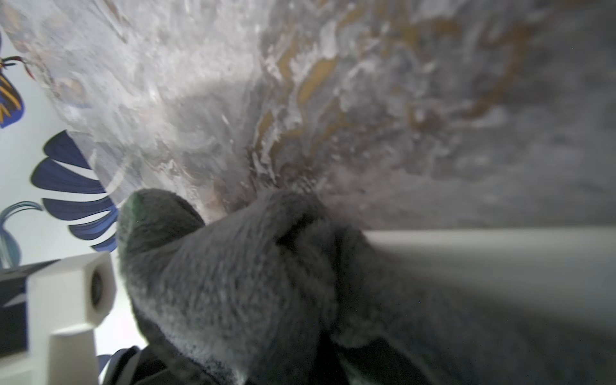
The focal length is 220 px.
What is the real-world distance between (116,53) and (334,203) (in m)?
0.120

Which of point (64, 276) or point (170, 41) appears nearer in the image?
point (170, 41)

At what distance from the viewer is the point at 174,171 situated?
12.4 cm

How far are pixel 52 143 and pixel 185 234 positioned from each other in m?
0.423

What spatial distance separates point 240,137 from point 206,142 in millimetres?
23

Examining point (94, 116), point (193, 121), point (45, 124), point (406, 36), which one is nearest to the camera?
point (406, 36)

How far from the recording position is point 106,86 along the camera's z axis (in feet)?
0.411

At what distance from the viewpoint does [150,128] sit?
0.116 metres

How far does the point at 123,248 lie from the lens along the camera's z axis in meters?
0.074

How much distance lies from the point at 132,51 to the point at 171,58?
30 mm

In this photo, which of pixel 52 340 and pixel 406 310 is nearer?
pixel 406 310

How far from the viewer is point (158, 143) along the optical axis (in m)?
0.120

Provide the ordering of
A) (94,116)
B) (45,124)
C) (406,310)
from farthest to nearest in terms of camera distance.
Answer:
1. (45,124)
2. (94,116)
3. (406,310)

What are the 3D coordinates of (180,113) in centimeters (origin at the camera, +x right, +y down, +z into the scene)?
(-5.1, -3.1, 9.2)

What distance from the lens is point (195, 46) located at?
0.069 m

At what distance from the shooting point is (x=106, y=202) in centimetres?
38.7

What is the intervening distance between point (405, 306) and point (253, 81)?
0.075 meters

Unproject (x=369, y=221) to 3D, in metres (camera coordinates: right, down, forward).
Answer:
(0.020, 0.009, 0.063)

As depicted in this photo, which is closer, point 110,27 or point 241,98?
point 241,98

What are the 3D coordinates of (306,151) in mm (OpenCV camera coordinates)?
(1, -11, 63)

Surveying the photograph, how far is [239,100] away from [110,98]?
0.117 meters

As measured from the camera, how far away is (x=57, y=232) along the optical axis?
13.80 inches

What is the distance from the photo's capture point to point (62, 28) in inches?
4.91
